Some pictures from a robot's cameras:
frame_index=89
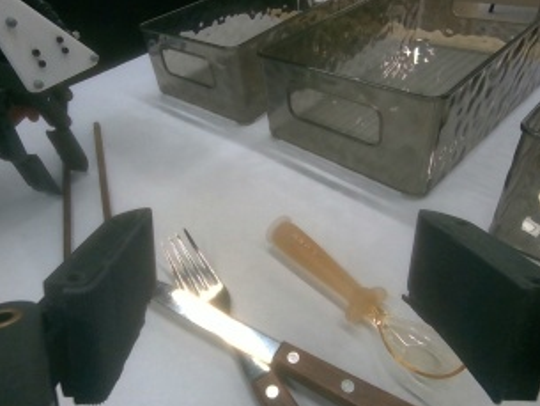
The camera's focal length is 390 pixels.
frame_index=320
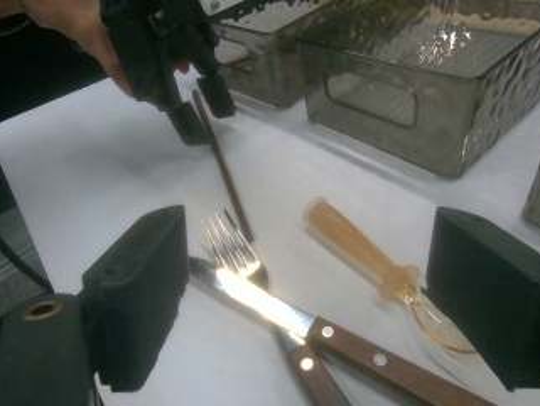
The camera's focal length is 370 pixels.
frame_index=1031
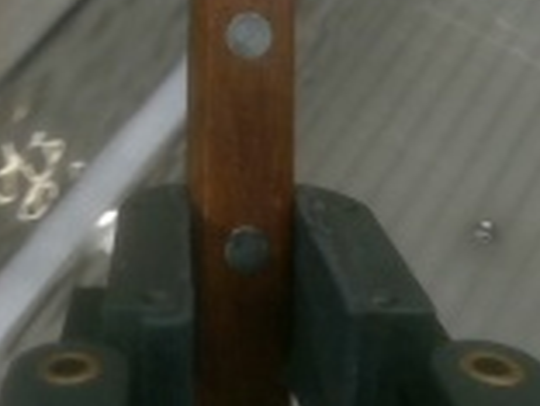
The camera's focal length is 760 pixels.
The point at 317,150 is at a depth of 261 millimetres.
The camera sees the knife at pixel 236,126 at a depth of 83 millimetres.
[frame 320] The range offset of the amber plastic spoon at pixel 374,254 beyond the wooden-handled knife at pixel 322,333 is 34 millimetres.
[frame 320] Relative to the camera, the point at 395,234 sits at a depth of 233 millimetres.
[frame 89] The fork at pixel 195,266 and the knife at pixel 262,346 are 77 millimetres apart.
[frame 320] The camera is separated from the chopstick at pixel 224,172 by 311 millimetres.
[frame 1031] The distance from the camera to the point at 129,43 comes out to 221 millimetres.
